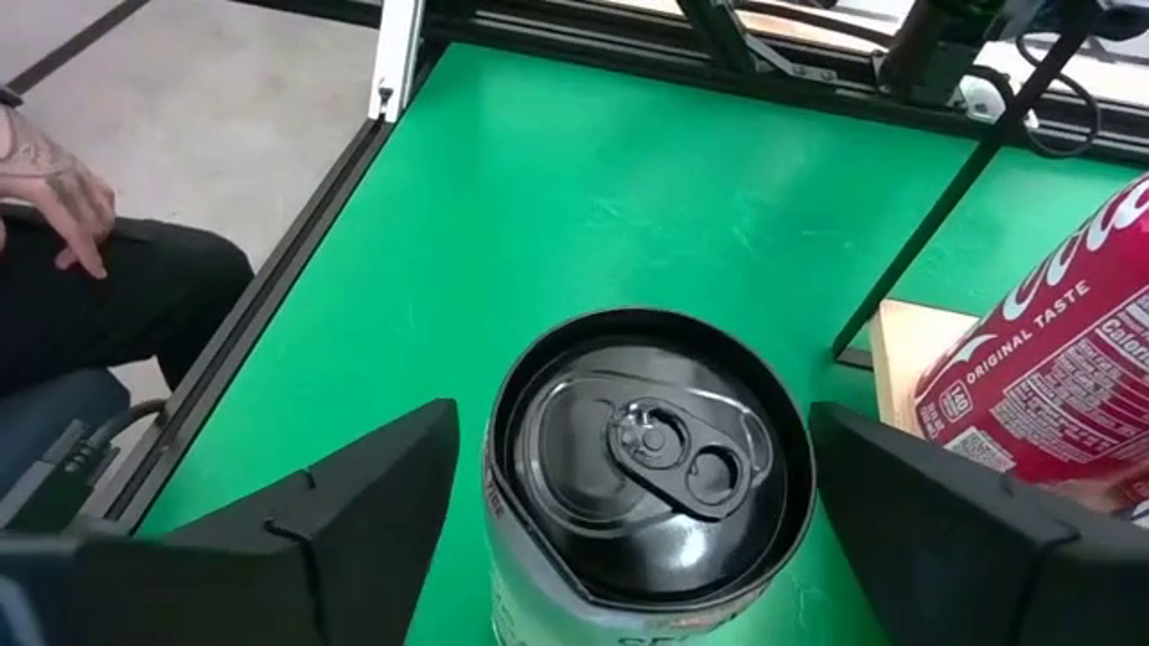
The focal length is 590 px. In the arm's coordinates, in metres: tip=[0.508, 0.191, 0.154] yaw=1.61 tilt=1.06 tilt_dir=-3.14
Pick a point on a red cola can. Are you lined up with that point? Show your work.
Red cola can: pixel (1031, 397)
Where the gripper would land, going straight down: (638, 427)
Error right in the picture ≈ 0.129 m
Error up in the picture ≈ 0.041 m
Picture right, in the arm's axes = (cos(yaw), sin(yaw)) = (cos(1.61), sin(1.61)) = (-0.039, 0.999)
Picture up, in the arm's axes = (-sin(yaw), cos(yaw)) = (-0.999, -0.039)
Move = error right × picture right + error up × picture up = 0.129 × (-0.039, 0.999) + 0.041 × (-0.999, -0.039) = (-0.046, 0.127) m
Goal = tip + move = (0.508, 0.191) + (-0.046, 0.127) = (0.462, 0.318) m
Length of the move = √((-0.046)² + 0.127²) = 0.135 m
Lined up (within 0.02 m)? 0.135 ≥ 0.02, so no
